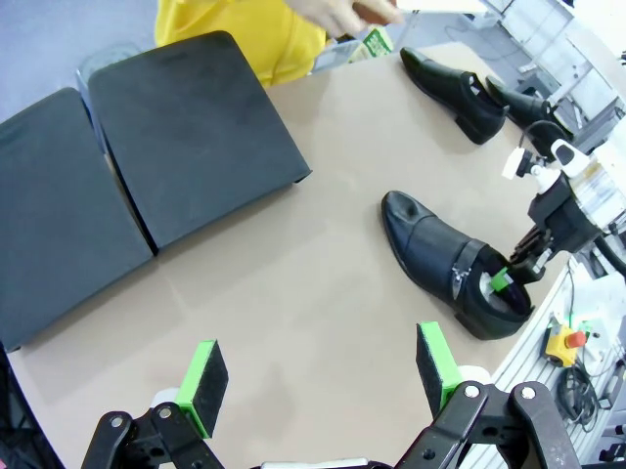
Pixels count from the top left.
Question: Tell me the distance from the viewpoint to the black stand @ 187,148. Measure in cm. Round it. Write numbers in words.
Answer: thirty-nine centimetres

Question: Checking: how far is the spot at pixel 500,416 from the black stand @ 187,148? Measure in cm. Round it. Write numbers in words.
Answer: forty centimetres

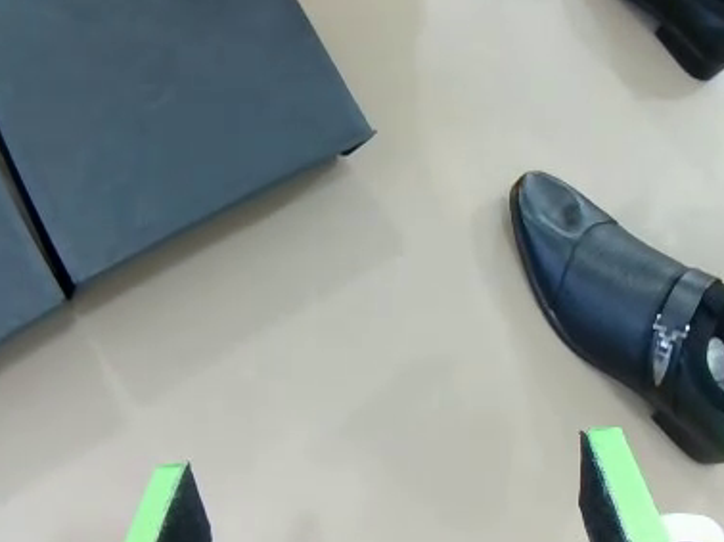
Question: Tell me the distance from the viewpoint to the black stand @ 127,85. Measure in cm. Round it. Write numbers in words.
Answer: thirty-nine centimetres

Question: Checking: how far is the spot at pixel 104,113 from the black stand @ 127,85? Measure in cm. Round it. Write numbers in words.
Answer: two centimetres

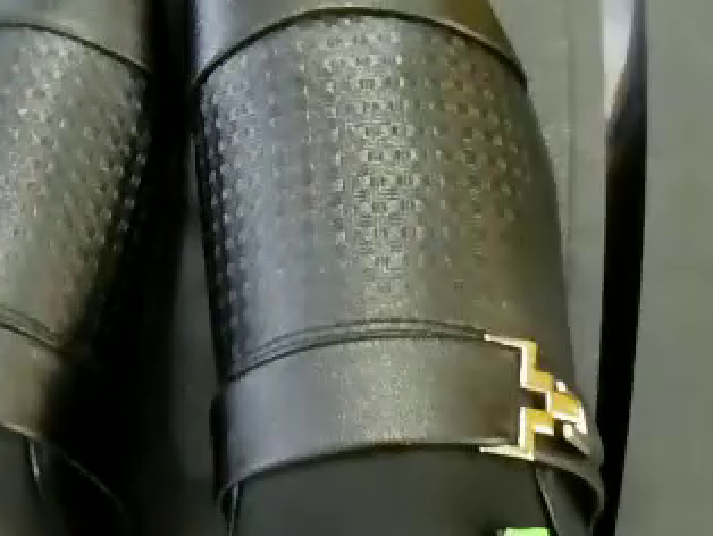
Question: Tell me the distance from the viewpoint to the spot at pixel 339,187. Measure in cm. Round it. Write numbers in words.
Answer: seventeen centimetres

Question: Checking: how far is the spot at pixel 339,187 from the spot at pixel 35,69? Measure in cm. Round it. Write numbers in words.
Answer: eight centimetres

